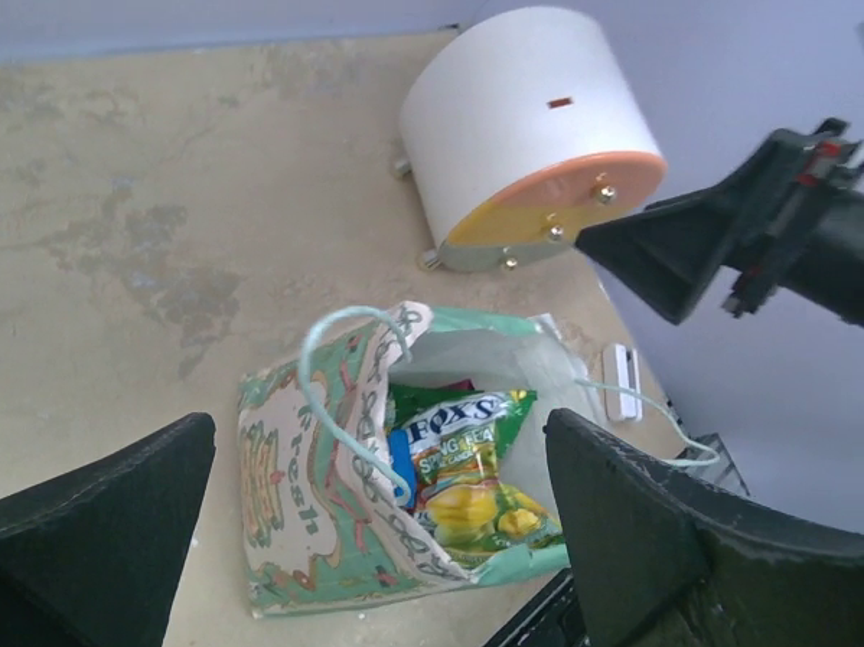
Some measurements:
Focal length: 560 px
**Question:** If this image were spun half a turn, would the gripper appear right of the packet @ (x=478, y=516)?
**Answer:** yes

**Question:** Gripper's leading side when heading for the packet @ (x=478, y=516), camera view: left or right?
**Answer:** right

